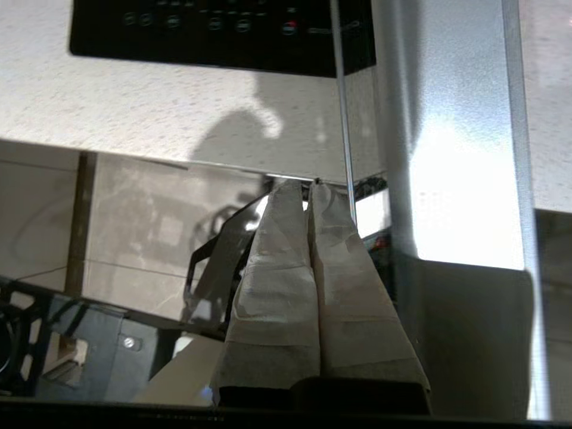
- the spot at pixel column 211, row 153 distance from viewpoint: 37 cm
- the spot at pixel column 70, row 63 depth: 38 cm
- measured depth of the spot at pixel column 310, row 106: 36 cm
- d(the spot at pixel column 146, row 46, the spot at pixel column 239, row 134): 13 cm
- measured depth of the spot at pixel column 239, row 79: 36 cm
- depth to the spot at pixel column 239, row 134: 36 cm
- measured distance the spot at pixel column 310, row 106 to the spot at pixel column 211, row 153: 10 cm
